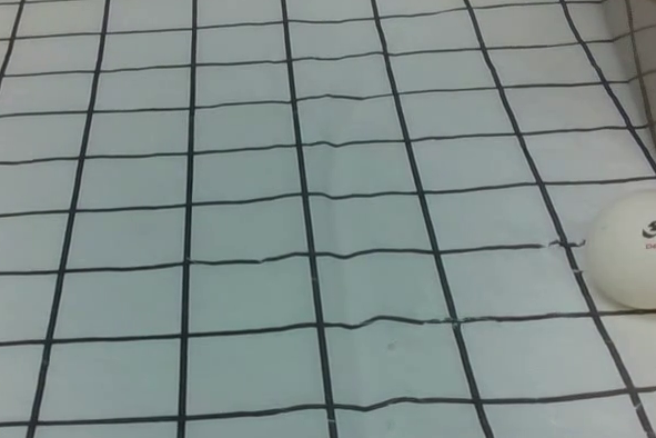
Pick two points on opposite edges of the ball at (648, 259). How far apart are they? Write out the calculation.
Actual size: about 3.9 cm
Endpoints: (648, 190), (648, 308)
Size in pixels = 308 - 190 = 118 px
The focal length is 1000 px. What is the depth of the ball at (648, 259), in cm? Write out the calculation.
Depth = focal length * actual size / size in pixels = 1000 * 3.9 / 118 = 33.1 cm
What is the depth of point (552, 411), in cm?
30.9
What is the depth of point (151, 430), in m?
0.309
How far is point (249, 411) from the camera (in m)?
0.314
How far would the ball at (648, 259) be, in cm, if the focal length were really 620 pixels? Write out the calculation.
Depth = focal length * actual size / size in pixels = 620 * 3.9 / 118 = 20.5 cm
